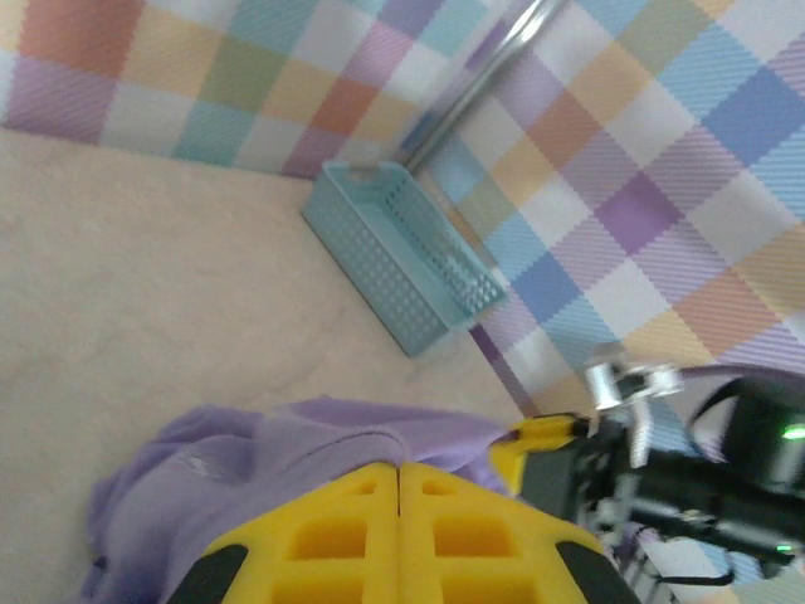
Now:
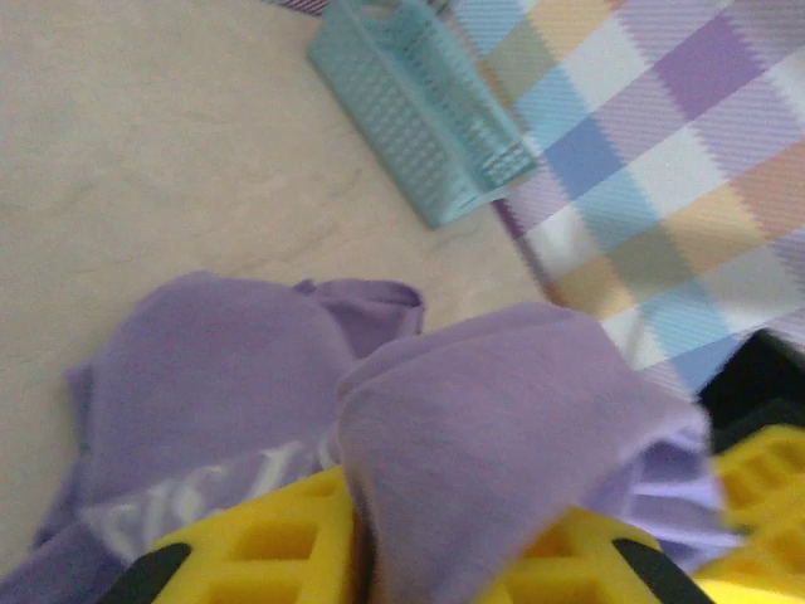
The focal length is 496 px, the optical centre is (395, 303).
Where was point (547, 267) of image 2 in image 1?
[522, 385]
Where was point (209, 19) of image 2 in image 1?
[220, 192]
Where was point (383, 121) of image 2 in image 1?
[365, 266]
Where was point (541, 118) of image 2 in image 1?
[507, 254]
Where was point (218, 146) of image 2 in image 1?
[222, 296]
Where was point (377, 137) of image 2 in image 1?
[360, 279]
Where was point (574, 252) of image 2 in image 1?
[547, 370]
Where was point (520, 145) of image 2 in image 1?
[488, 278]
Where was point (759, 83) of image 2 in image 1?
[684, 225]
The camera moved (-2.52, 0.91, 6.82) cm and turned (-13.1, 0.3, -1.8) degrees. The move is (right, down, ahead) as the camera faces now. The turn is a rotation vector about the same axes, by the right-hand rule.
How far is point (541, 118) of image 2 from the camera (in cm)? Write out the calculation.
Same point in image 1: (507, 254)
Lens distortion: small
Corrected for the turn = (507, 254) rotated by (13.1, -0.3, 1.8) degrees = (513, 139)
Parallax in x = 513 - 541 = -28 px
Pixels from centre = 513 - 395 = 118 px
Depth = (focal length · move right - pixels from centre · move ahead) / parallax = (496 · (-2.52) - 118 · 6.82) / (-28) = (-1249.92 - 804.76) / (-28) = -2054.68 / (-28) = 73.4 cm
